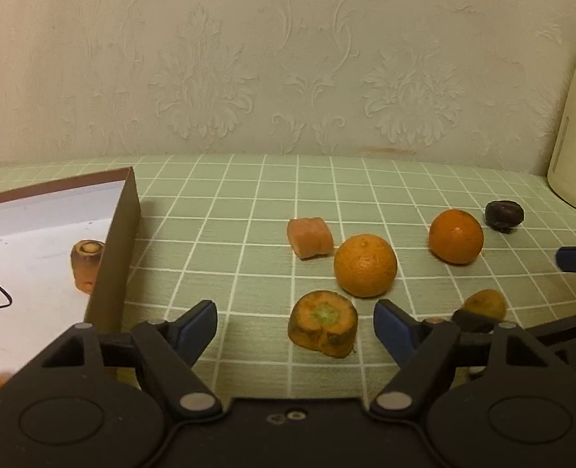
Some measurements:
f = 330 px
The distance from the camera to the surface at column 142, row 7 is 31.1 centimeters.
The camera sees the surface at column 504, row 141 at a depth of 39.0 centimeters.
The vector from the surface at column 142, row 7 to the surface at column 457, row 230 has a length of 41.7 centimeters.
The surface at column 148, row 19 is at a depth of 32.1 centimeters.
